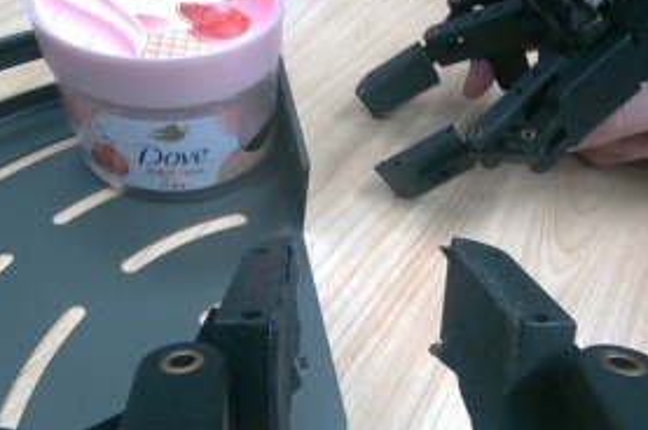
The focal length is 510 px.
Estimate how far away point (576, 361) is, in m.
0.073
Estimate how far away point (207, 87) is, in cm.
18.2
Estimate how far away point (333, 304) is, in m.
0.206
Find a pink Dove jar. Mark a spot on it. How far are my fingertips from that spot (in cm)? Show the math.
Where the fingertips would meet: at (368, 298), depth ≈ 11.4 cm
Pink Dove jar: at (162, 50), depth ≈ 17.4 cm
Forward = object depth − fingertip depth = 17.4 − 11.4 = 6.0 cm
Right of the fingertips ≈ -6.5 cm
Down from the fingertips ≈ -8.1 cm
Distance = √(forward² + right² + down²) = √(6.0² + (-6.5)² + (-8.1)²) = 12.0 cm
